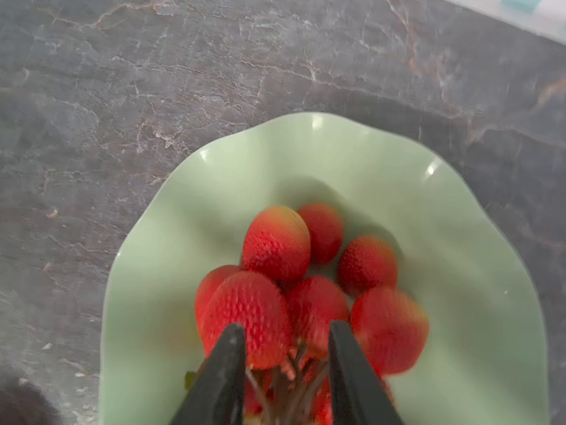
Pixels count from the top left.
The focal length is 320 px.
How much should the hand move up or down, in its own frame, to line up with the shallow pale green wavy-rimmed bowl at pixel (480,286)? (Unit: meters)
down 0.045 m

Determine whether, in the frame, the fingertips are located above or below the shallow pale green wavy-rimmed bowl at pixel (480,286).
below

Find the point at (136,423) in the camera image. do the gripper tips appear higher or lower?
higher

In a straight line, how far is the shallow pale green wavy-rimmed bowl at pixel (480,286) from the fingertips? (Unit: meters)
approximately 0.134 m

